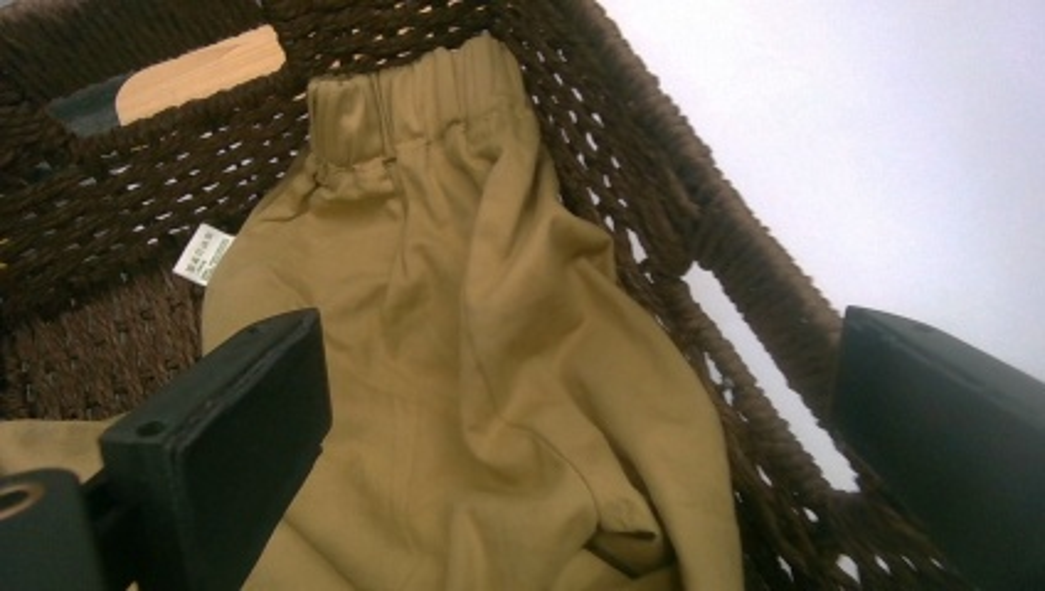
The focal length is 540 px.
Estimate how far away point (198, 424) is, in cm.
6.0
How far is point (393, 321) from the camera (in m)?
0.220
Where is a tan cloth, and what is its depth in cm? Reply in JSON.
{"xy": [528, 427], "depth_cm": 18.4}
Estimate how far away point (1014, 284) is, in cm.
25.0
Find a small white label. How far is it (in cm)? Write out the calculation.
Position in the image: (208, 245)
Endpoints: (189, 278), (218, 229)
Size in pixels = √((218 - 189)² + (278 - 229)²) = 57 px
Actual size ≈ 2.5 cm
Depth = focal length · actual size / size in pixels = 540 · 2.5 / 57 = 23.7 cm
